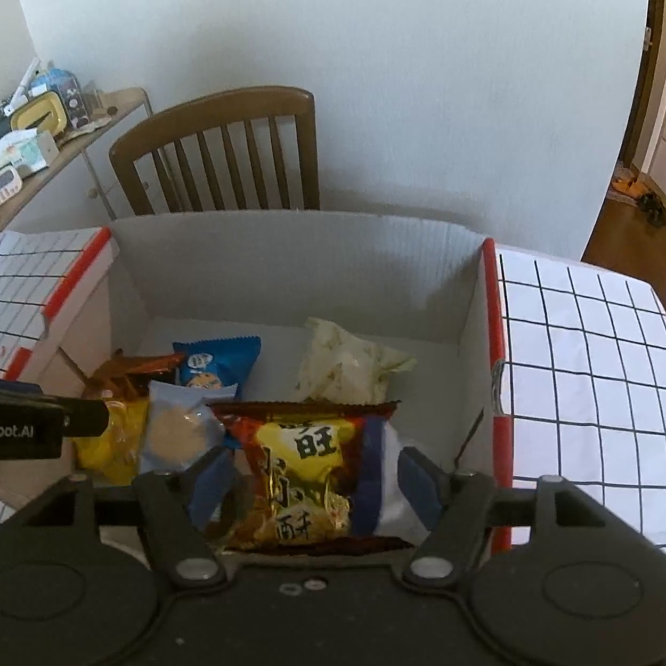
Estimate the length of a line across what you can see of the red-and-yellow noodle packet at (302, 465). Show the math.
Physical size ≈ 7.5 cm
Endpoints: (302, 403), (302, 545)
Apparent size = 545 - 403 = 142 px
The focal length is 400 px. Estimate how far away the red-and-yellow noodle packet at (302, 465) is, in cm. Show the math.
Depth = focal length · physical size / apparent size = 400 · 7.5 / 142 = 21.1 cm
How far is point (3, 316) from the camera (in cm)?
39.0
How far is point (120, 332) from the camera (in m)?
0.301
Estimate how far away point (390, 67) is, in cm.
72.4
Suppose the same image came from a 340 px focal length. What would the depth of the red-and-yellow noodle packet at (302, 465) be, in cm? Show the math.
Depth = focal length · physical size / apparent size = 340 · 7.5 / 142 = 18.0 cm
